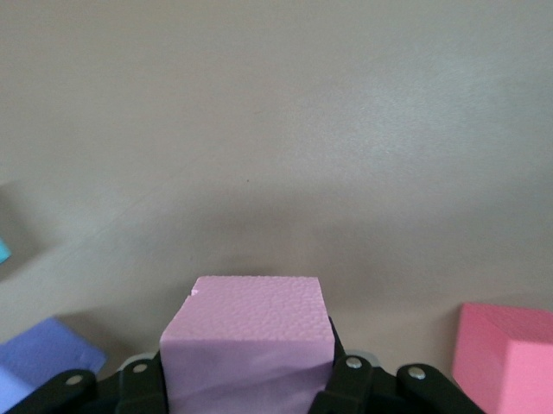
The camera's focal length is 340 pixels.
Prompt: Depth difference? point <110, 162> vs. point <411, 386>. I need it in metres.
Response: 0.160 metres.

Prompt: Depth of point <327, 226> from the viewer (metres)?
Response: 0.249 metres.

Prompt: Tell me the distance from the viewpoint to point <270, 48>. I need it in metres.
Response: 0.239 metres.

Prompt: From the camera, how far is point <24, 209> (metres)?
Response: 0.271 metres.

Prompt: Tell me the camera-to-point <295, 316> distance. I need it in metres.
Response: 0.130 metres.

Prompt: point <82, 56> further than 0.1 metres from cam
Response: Yes.

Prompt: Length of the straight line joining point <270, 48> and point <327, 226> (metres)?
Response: 0.136 metres.

